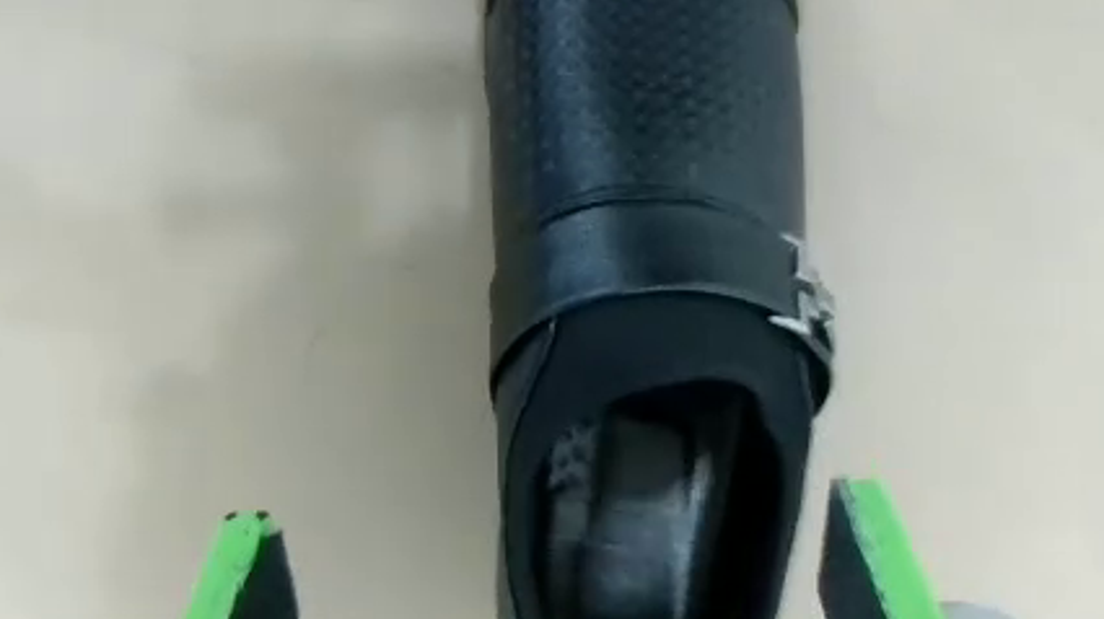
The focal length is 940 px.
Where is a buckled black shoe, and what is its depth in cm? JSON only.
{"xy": [662, 345], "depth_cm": 18.4}
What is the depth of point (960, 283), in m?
0.288
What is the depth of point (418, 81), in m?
0.256
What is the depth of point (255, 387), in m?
0.268
